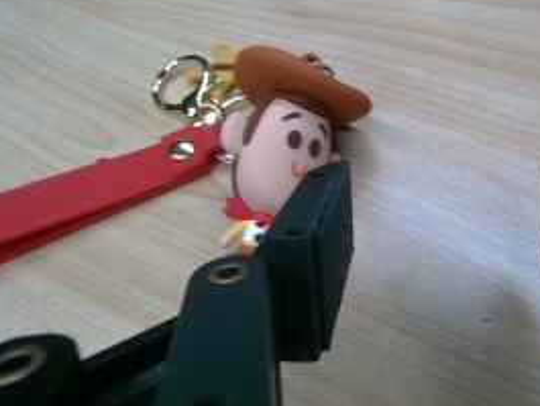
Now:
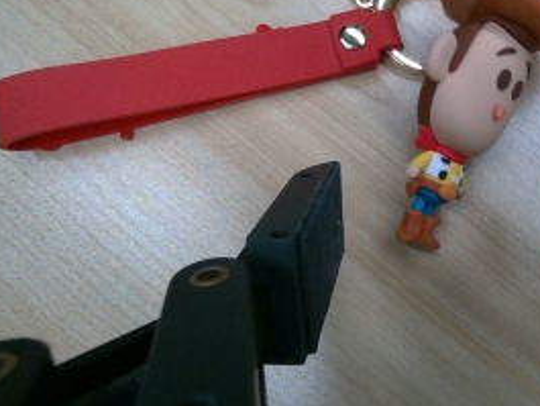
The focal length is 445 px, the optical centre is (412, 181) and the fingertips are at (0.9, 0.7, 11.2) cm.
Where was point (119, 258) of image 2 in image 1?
out of view
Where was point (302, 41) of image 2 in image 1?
[136, 163]
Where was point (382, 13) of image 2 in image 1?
[208, 126]
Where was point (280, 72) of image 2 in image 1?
[113, 191]
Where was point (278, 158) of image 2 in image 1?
[116, 271]
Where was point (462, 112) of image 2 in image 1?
[261, 176]
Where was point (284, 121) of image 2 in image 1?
[123, 237]
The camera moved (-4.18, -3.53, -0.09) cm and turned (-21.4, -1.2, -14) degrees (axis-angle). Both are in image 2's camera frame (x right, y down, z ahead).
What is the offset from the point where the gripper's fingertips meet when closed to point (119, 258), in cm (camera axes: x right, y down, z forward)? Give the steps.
Match in image 1: out of view, so can't triangulate
Depth by eye ≈ 11.8 cm
Right of the camera = (x − centre x) × depth ÷ focal length = (119 − 412) × 11.8 ÷ 445 = -7.8 cm
Down from the camera = (y − centre y) × depth ÷ focal length = (258 − 181) × 11.8 ÷ 445 = 2.0 cm
Offset = (right, down, depth) − fingertips = (-7.8, 2.0, 11.8) − (0.9, 0.7, 11.2) = (-8.7, 1.3, 0.6) cm
Between the fingers? no
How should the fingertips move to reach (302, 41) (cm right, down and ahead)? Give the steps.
Match in image 1: (136, 163)
Lens distortion: small
Corrected for the turn = (136, 163) rotated by (21.4, 1.2, 14) degrees = (152, -88)
Shift in x = 152 − 302 = -150 px
Pixels from centre = 152 − 412 = -260 px
Depth = (focal length × move right − pixels from centre × move ahead) ÷ shift = (445 × (-4.18) − (-260) × (-0.09)) ÷ (-150) = (-1860.1 − 23.4) ÷ (-150) = -1883.5 ÷ (-150) = 12.6 cm
Right of the camera = (x − centre x) × depth ÷ focal length = (302 − 412) × 12.6 ÷ 445 = -3.1 cm
Down from the camera = (y − centre y) × depth ÷ focal length = (41 − 181) × 12.6 ÷ 445 = -4.0 cm
Offset = (right, down, depth) − fingertips = (-3.1, -4.0, 12.6) − (0.9, 0.7, 11.2) = (-4.0, -4.7, 1.4) cm
Between the fingers? no
